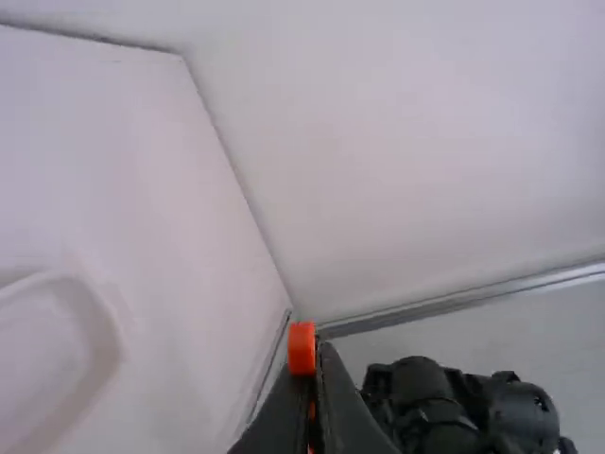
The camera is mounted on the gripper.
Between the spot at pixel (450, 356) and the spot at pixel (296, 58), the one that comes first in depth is the spot at pixel (296, 58).
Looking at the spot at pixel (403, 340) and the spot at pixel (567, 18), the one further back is the spot at pixel (403, 340).
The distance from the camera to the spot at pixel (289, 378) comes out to 7.4 cm.
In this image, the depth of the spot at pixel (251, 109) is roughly 88.6 cm.
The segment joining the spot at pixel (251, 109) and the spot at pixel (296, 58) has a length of 15.7 cm.
